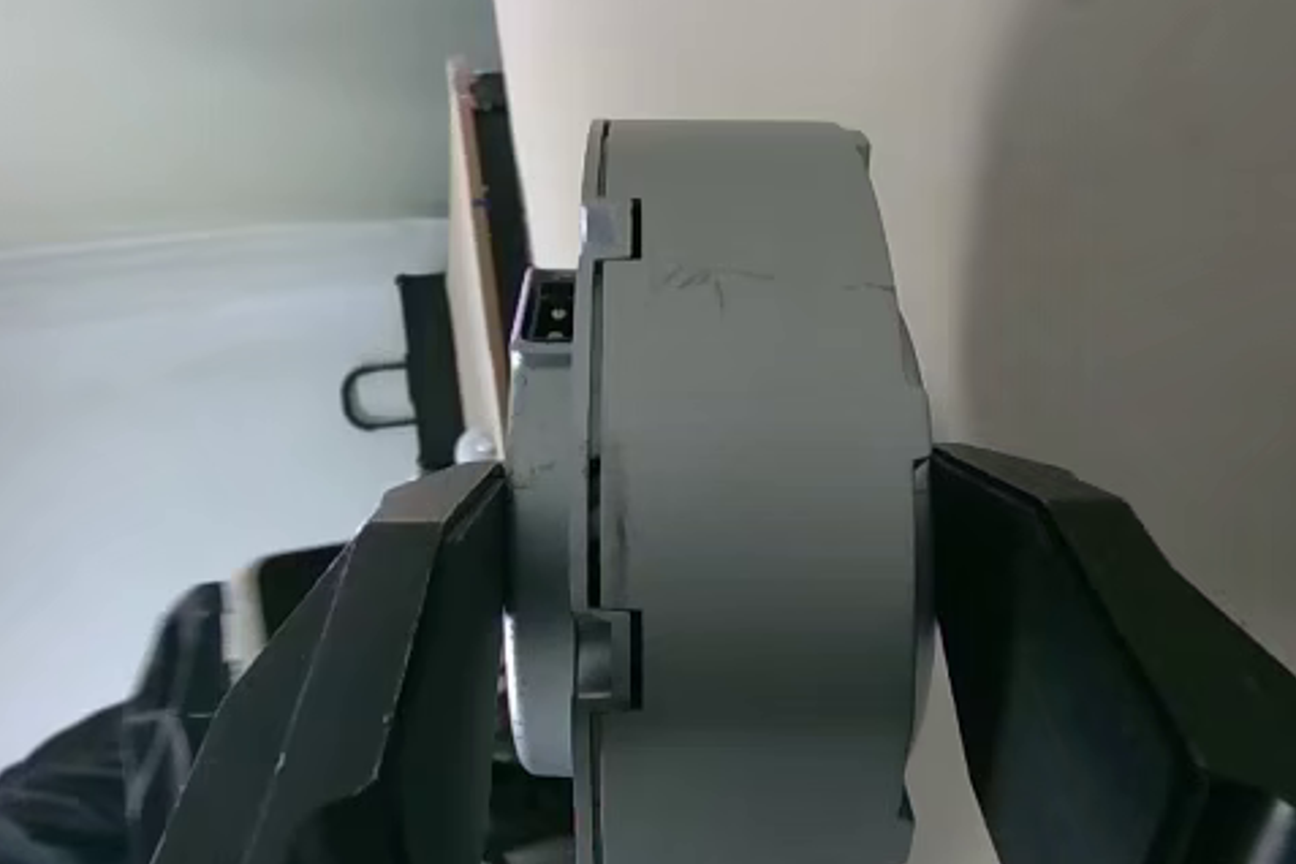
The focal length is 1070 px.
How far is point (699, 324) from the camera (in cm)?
9.2
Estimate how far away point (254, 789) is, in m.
0.062
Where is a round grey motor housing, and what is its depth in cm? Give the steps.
Location: (718, 650)
Edges: (514, 547), (919, 547)
Size in pixels = 919 - 514 = 405 px
True size ~ 3.4 cm
Distance = focal length * true size / size in pixels = 1070 * 3.4 / 405 = 9.0 cm
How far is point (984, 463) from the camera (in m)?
0.090
